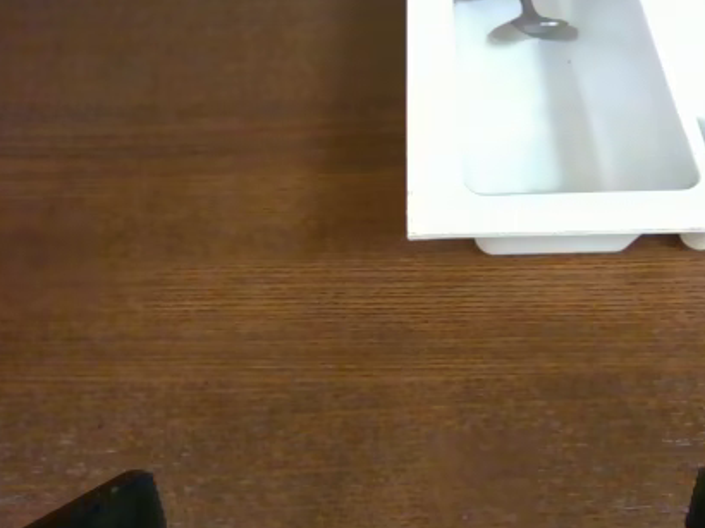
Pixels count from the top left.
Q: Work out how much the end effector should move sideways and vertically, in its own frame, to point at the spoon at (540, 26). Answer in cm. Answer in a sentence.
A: Aligning the claw with the spoon at (540, 26) in gripper coordinates takes 5.5 centimetres right and 7.3 centimetres up.
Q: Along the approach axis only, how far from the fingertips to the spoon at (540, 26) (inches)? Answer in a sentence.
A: In the gripper's forward direction, the gap from the tips to the spoon at (540, 26) measures 9.4 inches.
